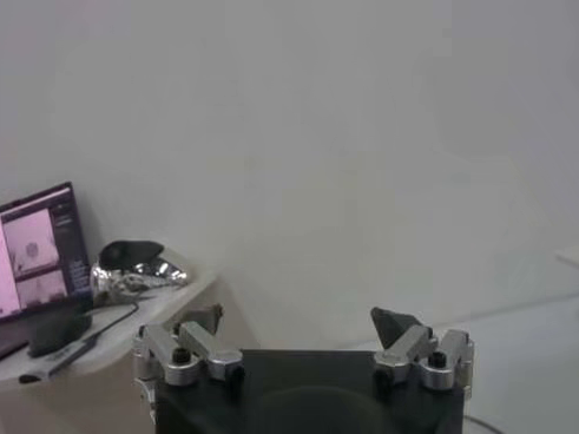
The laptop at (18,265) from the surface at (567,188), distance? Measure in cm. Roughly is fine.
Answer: Approximately 106 cm
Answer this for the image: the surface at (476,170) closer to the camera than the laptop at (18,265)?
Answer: Yes
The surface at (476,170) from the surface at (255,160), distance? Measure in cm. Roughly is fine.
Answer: Approximately 38 cm
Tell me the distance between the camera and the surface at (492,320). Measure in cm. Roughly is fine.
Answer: Approximately 65 cm
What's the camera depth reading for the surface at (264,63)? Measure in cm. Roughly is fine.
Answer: Approximately 69 cm
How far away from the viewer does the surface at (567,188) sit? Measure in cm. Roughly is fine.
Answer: Approximately 62 cm
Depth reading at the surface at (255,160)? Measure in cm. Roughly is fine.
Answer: Approximately 72 cm
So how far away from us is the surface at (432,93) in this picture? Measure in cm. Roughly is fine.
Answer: Approximately 64 cm
